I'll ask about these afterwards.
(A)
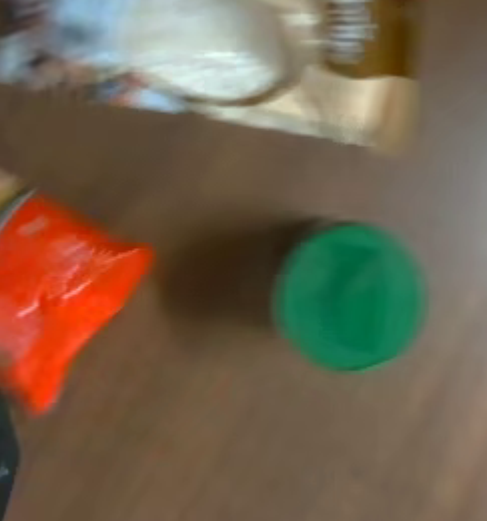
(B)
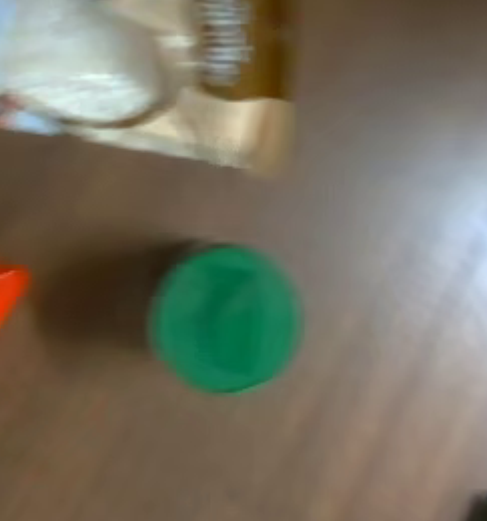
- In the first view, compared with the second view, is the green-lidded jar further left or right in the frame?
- Right
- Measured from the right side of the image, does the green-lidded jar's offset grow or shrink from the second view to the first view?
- Shrink
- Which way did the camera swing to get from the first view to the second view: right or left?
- Right
